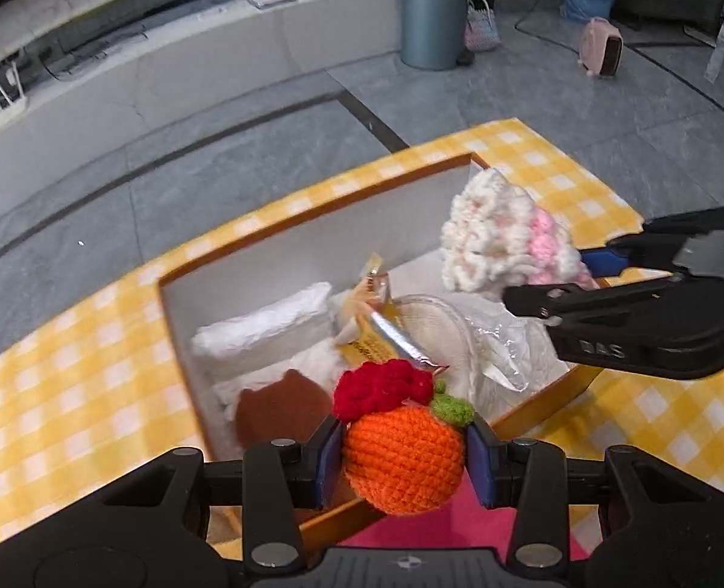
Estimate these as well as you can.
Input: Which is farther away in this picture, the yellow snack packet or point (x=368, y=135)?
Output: Point (x=368, y=135).
